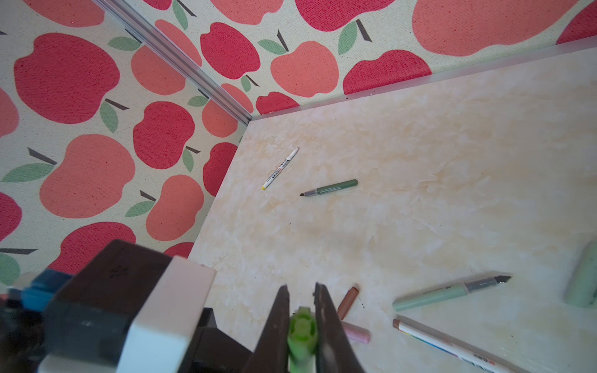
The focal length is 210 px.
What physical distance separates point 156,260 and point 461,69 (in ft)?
1.558

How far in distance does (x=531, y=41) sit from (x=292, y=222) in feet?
1.510

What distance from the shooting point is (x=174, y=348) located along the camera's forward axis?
2.88 inches

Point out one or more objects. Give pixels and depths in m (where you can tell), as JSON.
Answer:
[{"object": "pink pen", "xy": [355, 333], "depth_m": 0.270}, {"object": "sage cap", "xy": [583, 280]}, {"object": "lime cap", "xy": [302, 329], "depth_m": 0.074}]

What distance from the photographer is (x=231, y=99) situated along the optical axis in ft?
2.351

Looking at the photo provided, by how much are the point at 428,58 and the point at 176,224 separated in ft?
2.412

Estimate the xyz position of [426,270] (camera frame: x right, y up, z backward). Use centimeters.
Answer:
(15.5, -10.8, -25.9)

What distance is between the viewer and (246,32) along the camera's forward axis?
1.539 feet

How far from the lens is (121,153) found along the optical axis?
529mm

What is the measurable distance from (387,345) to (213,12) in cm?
63.8

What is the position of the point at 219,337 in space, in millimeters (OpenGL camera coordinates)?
(-54, -98, -137)

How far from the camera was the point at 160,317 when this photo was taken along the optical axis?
7.4 cm

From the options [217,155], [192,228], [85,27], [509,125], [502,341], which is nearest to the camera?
[502,341]

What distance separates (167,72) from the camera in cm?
60.2

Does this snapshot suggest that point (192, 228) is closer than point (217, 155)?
Yes

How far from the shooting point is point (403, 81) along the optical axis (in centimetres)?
43.2

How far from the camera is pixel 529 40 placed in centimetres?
30.3
